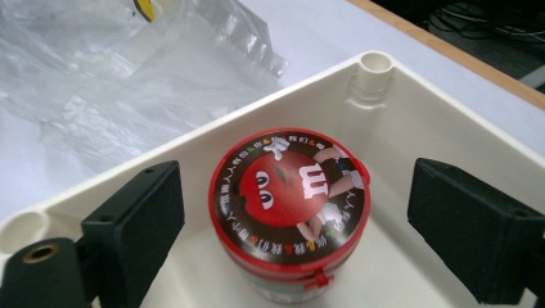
[INFO] breadth of the red-lidded candy tub at (x=289, y=205): 6 cm.
[INFO] camera range to the red-lidded candy tub at (x=289, y=205): 11 cm.
